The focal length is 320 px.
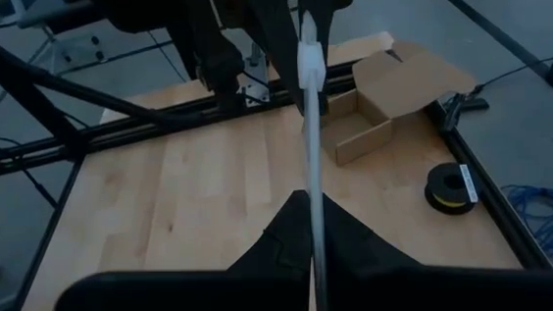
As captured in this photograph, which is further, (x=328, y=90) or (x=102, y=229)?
(x=328, y=90)

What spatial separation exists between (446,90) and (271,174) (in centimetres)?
31.2

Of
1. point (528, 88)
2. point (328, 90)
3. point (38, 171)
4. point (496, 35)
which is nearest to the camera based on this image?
point (328, 90)

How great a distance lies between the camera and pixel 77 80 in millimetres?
2594

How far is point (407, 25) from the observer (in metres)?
2.004

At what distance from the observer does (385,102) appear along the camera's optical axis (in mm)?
531

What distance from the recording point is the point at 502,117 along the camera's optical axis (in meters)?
1.386

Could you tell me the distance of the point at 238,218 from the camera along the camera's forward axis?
1.699 ft

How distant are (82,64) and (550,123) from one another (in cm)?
327.7

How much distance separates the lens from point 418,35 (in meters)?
1.910

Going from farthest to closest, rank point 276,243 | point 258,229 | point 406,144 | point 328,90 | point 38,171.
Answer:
1. point 38,171
2. point 328,90
3. point 406,144
4. point 258,229
5. point 276,243

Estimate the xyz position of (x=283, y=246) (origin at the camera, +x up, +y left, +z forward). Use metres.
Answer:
(-0.019, -0.002, 0.067)

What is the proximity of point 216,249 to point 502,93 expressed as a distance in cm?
157.3

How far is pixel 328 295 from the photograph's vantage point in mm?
78

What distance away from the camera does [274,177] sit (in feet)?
1.823

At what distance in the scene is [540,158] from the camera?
1226mm

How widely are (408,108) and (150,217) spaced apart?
47.0 centimetres

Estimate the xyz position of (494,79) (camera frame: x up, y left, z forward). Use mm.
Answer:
(370, -1069, 1542)

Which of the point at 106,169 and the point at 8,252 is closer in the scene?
the point at 106,169

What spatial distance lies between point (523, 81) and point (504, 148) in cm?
45.2

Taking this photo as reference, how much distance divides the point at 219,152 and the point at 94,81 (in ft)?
7.855

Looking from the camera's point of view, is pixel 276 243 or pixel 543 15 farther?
pixel 543 15

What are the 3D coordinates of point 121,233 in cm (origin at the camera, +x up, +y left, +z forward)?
(-13.5, 27.1, 55.2)
